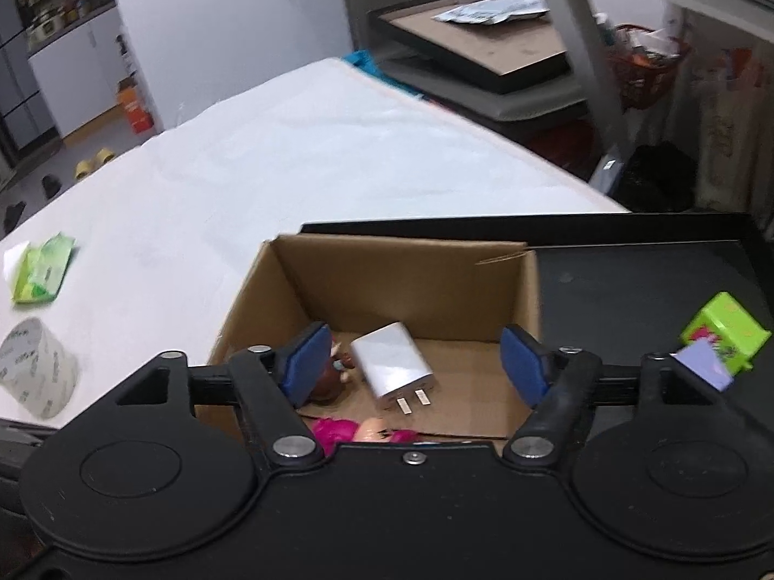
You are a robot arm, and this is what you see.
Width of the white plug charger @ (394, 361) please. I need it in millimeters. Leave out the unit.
37
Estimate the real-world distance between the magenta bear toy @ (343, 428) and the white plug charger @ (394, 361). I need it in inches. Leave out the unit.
2.0
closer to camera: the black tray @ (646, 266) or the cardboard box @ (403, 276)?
cardboard box
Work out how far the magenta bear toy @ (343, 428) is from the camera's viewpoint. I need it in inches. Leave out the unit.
7.8
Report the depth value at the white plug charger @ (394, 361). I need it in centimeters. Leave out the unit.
22.8
